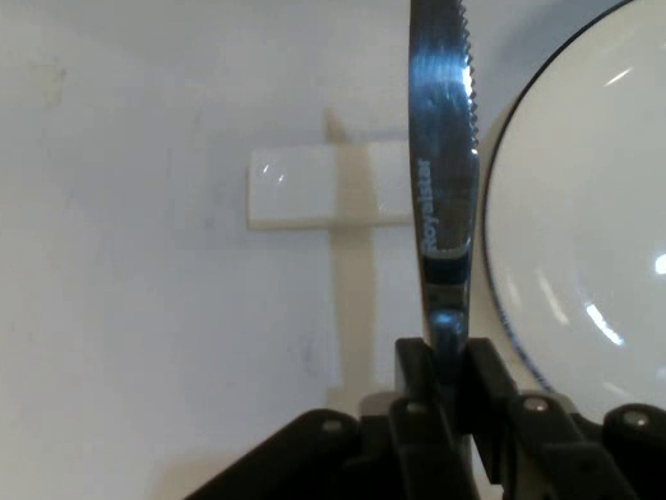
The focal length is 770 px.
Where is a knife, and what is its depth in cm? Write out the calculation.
Position in the image: (442, 97)
Edge pixels: (411, 163), (477, 161)
Size in pixels = sqrt((477 - 411)^2 + (163 - 161)^2) = 66 px
Actual size ≈ 1.2 cm
Depth = focal length * actual size / size in pixels = 770 * 1.2 / 66 = 14.0 cm
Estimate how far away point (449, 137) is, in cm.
14.2
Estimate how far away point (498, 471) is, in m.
0.145
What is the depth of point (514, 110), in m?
0.286
